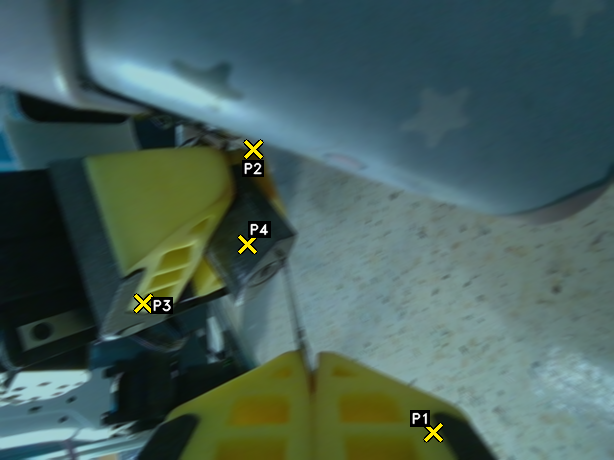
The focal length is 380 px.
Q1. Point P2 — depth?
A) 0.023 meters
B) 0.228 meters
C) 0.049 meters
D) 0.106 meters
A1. D

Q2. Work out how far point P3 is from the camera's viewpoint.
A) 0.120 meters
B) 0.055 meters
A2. A

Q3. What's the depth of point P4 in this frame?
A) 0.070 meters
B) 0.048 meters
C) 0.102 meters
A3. C

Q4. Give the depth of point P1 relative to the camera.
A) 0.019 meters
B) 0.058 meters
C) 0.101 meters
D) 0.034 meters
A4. B

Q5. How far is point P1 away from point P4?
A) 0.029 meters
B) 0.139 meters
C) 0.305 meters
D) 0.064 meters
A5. D

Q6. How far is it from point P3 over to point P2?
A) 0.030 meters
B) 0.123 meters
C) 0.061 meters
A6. C

